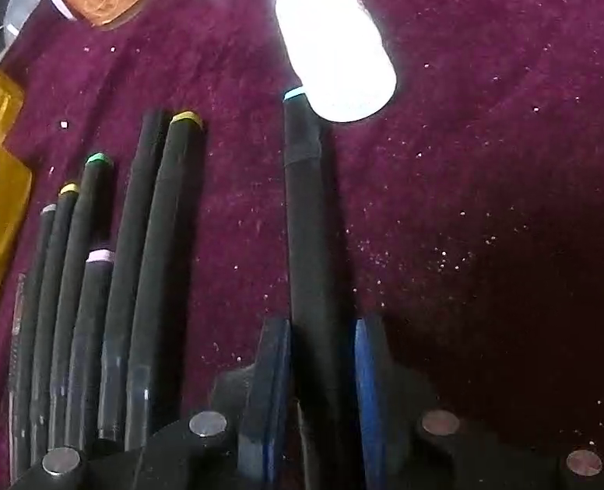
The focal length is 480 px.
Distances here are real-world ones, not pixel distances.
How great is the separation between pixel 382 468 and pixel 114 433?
10.9 centimetres

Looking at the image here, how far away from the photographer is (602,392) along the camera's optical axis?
9.5cm

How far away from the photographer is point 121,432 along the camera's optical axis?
144 mm

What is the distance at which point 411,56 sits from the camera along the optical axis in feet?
0.545

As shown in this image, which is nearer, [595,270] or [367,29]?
[595,270]

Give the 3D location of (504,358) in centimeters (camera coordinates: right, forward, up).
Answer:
(5.1, 11.1, -2.9)

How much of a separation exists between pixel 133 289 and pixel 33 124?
23.5 centimetres

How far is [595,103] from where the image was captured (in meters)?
0.123

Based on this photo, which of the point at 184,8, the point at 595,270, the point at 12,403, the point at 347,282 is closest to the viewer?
the point at 595,270

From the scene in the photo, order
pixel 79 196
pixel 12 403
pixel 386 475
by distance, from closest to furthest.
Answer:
1. pixel 386 475
2. pixel 12 403
3. pixel 79 196

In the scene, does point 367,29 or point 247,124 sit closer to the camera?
point 367,29

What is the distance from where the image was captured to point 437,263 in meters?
0.131

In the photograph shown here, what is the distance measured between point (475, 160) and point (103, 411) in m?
0.148

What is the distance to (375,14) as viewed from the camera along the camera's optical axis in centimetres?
18.5

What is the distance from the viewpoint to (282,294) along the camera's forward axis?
0.151 metres

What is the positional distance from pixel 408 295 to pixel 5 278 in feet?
0.771

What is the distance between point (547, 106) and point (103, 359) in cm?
17.2

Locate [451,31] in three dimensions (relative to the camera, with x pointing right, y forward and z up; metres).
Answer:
(0.056, 0.162, 0.080)

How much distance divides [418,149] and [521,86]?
41 mm

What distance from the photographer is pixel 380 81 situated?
15.9cm

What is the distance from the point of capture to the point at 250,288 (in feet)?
0.517

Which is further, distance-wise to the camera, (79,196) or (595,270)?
(79,196)

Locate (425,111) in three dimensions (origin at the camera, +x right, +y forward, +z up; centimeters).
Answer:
(4.1, 15.3, 4.5)
